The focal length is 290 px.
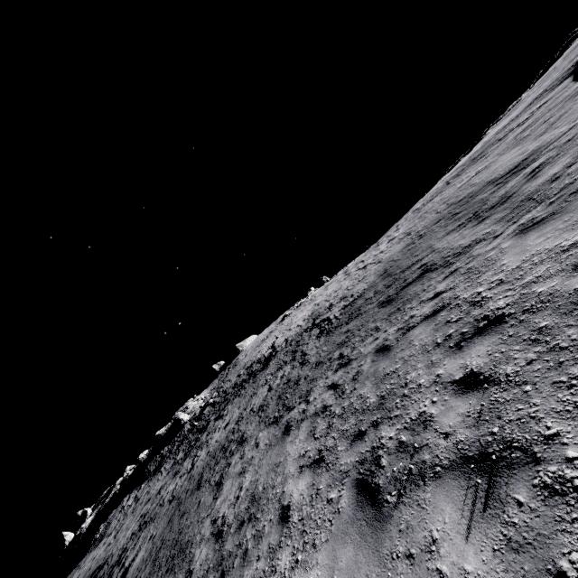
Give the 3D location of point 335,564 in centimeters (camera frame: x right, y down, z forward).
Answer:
(53, 311, 327)

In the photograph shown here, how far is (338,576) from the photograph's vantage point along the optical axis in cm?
308

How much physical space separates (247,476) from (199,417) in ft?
103

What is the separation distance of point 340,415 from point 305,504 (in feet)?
6.61

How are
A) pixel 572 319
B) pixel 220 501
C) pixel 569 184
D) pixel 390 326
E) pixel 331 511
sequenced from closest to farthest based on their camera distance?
1. pixel 572 319
2. pixel 331 511
3. pixel 569 184
4. pixel 390 326
5. pixel 220 501

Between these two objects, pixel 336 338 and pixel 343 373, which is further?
pixel 336 338

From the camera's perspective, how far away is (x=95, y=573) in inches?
703

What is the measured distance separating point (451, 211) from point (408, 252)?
279cm

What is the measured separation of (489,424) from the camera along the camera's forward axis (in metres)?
2.87

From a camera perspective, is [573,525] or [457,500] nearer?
[573,525]

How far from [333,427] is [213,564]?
4.15 metres

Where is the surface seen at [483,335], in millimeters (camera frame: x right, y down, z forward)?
(2738, 654, 4066)

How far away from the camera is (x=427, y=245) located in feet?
42.4

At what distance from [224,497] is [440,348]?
8517mm

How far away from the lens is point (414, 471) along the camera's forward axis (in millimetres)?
3283

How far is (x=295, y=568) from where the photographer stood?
3.81m

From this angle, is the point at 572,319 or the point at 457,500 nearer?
the point at 457,500

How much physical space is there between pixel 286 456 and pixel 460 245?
26.6 ft

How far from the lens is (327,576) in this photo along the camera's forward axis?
321cm

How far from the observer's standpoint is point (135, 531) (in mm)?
16969

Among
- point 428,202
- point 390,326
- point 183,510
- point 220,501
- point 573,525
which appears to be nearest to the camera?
point 573,525

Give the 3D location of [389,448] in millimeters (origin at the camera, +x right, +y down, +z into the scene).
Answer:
(1402, 2219, 4023)

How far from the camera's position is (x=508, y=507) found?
7.07 feet
